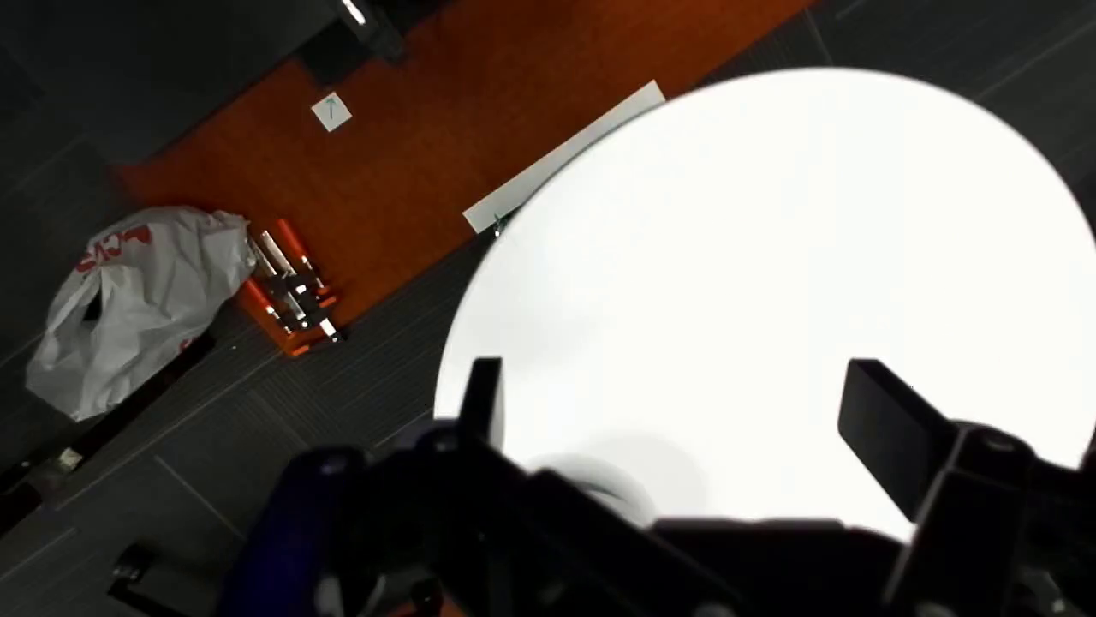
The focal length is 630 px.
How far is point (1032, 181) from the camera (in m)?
0.509
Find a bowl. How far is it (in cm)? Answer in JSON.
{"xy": [612, 475], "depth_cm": 55.4}
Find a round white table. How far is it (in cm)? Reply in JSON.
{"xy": [771, 215], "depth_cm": 49.6}
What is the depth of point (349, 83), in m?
1.112
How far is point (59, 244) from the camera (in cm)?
113.5
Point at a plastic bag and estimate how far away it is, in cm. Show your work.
Position in the image: (146, 301)
Opposite edges: (51, 406), (205, 213)
Apparent size = sqrt((205 - 51)^2 + (406 - 213)^2) = 247 px
True size ≈ 38.4 cm
Distance = focal length * true size / apparent size = 630 * 38.4 / 247 = 97.9 cm
